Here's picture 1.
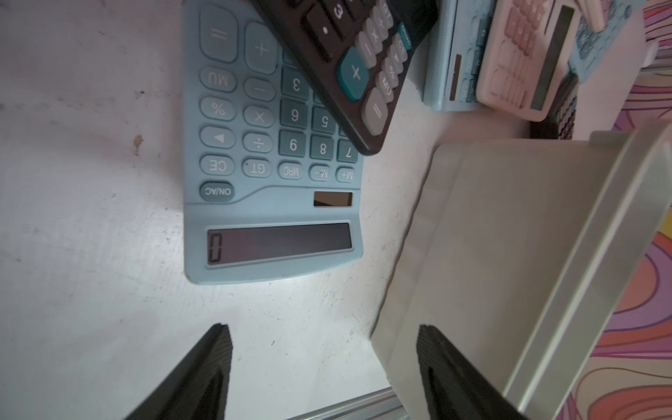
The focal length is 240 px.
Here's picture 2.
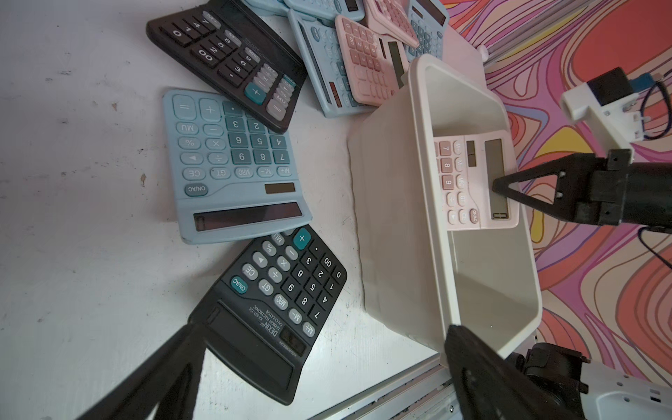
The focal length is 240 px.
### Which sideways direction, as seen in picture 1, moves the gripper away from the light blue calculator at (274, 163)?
Right.

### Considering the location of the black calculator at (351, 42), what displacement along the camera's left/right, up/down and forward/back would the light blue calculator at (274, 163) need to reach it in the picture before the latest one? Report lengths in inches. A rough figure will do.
2 inches right / 2 inches up / 1 inch back.

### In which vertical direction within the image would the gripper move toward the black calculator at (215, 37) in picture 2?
Up.

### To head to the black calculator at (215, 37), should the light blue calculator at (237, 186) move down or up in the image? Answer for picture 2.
Up.

